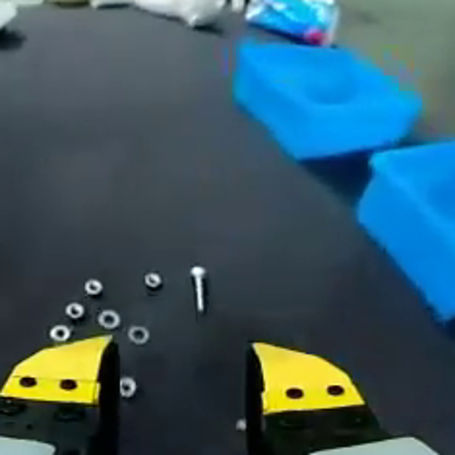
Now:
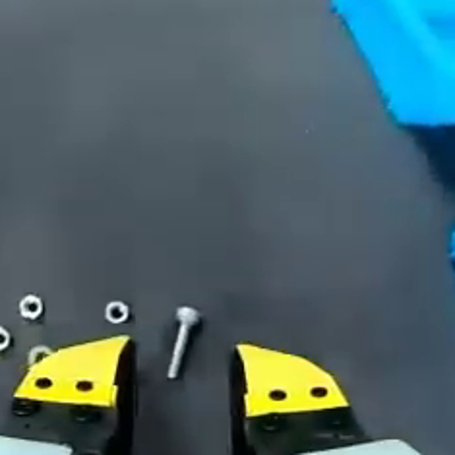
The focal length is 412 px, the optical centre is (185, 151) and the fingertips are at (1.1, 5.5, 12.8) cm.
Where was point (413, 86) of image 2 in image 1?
[300, 133]
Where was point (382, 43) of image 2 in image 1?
[274, 112]
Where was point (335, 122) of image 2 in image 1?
[254, 168]
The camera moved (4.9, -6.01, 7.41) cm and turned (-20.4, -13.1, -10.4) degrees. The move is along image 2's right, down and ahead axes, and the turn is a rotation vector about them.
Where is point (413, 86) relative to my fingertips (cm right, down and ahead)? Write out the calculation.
In image 1: (300, 133)
Lens distortion: too large to triangulate
Depth ≈ 19.0 cm
Right of the camera ≈ 11.9 cm
Down from the camera ≈ -3.4 cm
Offset = (right, down, depth) − fingertips = (11.9, -3.4, 19.0) − (1.1, 5.5, 12.8) = (10.8, -8.9, 6.2) cm
Would the fingertips close on that exact spot? no
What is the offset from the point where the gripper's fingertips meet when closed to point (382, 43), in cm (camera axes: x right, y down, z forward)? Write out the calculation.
In image 1: (274, 112)
Lens distortion: too large to triangulate
Depth ≈ 21.0 cm
Right of the camera ≈ 11.2 cm
Down from the camera ≈ -6.1 cm
Offset = (right, down, depth) − fingertips = (11.2, -6.1, 21.0) − (1.1, 5.5, 12.8) = (10.1, -11.6, 8.2) cm
Would the fingertips close on that exact spot? no
